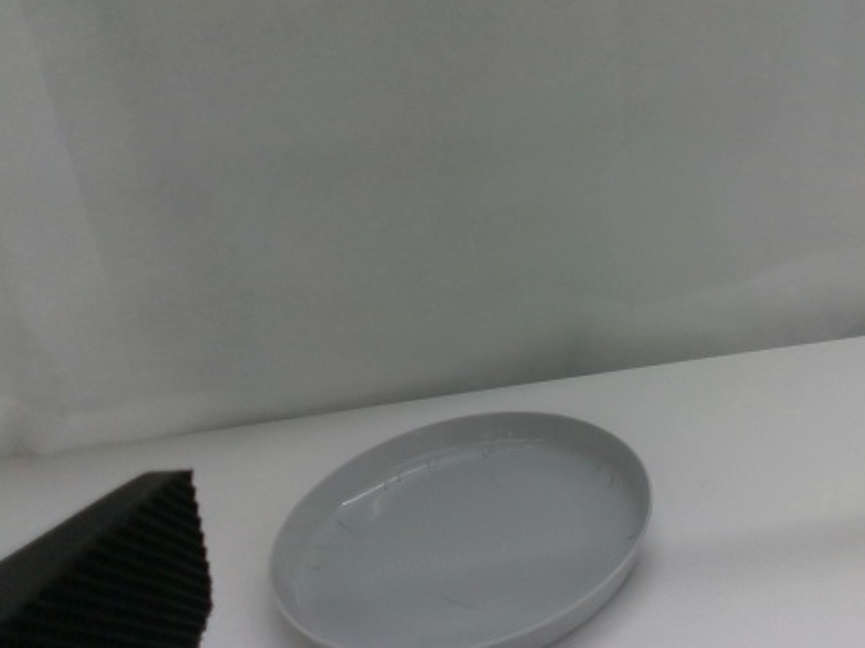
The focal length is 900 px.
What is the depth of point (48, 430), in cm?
61.6
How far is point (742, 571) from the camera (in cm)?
40.4
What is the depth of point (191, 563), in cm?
11.3
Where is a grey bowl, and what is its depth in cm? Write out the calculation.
Position in the image: (458, 541)
Edges: (281, 530), (643, 530)
Apparent size = 643 - 281 = 362 px
True size ≈ 18.3 cm
Depth = focal length · true size / apparent size = 900 · 18.3 / 362 = 45.5 cm
